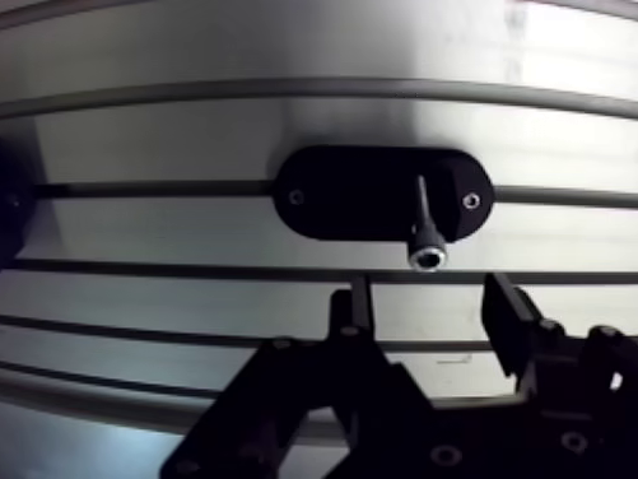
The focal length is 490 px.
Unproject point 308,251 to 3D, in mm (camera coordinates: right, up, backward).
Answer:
(-5, -6, -254)

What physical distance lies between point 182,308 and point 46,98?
145 mm

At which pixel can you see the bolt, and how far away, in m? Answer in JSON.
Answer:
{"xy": [425, 240], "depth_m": 0.190}

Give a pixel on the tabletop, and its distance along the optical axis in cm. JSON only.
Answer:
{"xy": [187, 139], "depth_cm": 22.8}

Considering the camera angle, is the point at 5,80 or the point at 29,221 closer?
the point at 5,80

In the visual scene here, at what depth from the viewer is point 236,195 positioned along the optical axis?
9.57 inches

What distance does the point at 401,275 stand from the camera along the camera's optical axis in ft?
0.858

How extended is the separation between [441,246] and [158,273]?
165 millimetres

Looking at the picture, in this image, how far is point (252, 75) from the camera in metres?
0.210

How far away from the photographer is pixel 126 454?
1.138ft

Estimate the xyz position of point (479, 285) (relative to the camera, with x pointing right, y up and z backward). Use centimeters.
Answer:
(8.8, -2.6, -25.8)

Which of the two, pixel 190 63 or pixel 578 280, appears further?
pixel 578 280

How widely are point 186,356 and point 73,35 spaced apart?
20.2cm

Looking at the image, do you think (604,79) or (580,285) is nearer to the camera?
(604,79)

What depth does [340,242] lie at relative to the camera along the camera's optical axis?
0.820 ft

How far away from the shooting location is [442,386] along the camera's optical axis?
0.970 feet

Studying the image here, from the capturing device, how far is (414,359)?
28.6cm

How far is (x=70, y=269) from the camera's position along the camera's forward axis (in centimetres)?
27.8

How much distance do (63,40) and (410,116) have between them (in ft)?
0.576

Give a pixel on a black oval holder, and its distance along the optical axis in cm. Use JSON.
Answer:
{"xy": [340, 193], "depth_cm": 22.4}
